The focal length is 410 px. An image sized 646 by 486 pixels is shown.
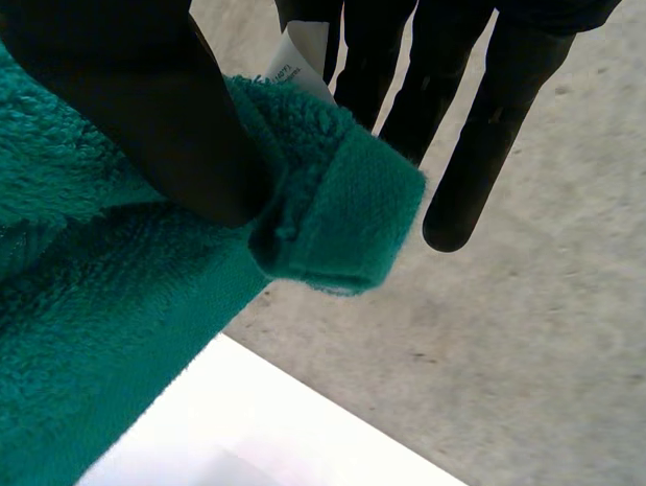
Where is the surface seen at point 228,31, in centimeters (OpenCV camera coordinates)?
(-12.0, -26.6, 50.9)

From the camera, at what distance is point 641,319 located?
44.8cm

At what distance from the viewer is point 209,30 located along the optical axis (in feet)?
1.696

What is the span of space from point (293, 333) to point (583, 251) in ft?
1.155

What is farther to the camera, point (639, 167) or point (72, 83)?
point (639, 167)

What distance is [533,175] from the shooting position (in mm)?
458

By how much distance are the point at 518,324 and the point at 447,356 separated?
0.089m

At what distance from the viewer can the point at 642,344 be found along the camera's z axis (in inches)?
17.68

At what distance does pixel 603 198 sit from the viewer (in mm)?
445

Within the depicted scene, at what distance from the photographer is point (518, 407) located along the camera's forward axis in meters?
0.481

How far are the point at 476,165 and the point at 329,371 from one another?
1.430 ft

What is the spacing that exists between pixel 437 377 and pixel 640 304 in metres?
0.232

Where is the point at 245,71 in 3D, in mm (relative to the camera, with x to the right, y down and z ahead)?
(-97, -215, 510)

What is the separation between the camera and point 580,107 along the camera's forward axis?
0.441m

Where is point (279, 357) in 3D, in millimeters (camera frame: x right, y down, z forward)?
(-58, 151, 541)

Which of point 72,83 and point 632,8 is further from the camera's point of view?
point 632,8

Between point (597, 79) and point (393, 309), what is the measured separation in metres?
0.335

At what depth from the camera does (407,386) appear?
50.7 centimetres

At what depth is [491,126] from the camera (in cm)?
13.4

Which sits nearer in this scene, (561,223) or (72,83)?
(72,83)

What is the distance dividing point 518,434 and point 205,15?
2.094 ft
